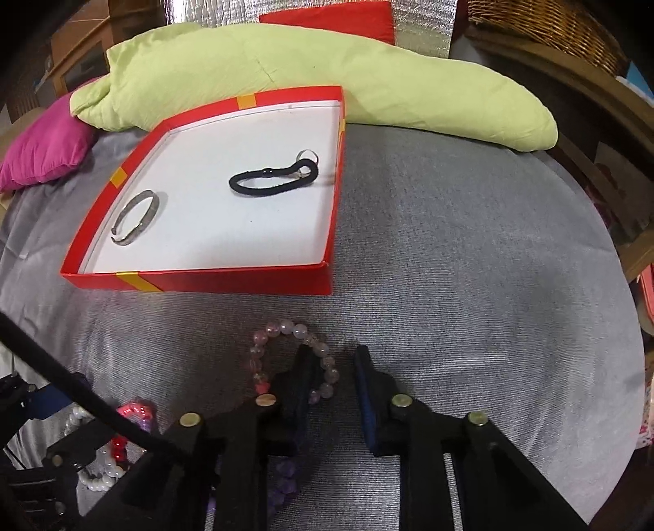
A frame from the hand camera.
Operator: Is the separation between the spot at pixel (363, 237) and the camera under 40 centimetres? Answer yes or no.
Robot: Yes
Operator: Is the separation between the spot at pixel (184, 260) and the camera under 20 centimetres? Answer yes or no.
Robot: Yes
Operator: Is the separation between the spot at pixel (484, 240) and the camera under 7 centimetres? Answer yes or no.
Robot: No
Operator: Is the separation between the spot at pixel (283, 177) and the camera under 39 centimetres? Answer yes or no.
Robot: Yes
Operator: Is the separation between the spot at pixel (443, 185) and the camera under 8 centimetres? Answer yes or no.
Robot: No
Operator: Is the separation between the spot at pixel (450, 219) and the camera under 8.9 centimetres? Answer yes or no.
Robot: No
